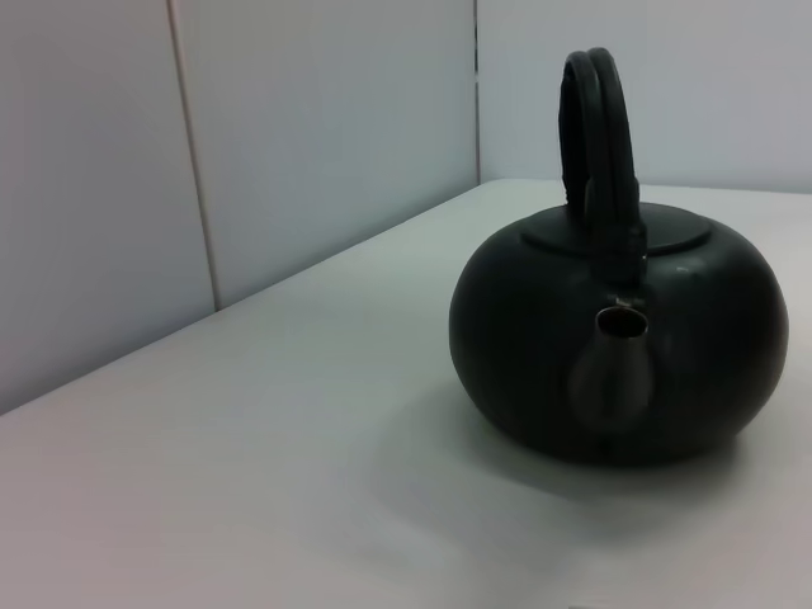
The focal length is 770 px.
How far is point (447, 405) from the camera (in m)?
0.365
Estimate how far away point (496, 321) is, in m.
0.296
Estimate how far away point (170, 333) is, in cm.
48.3
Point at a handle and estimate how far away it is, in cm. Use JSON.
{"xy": [596, 141], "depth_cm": 26.7}
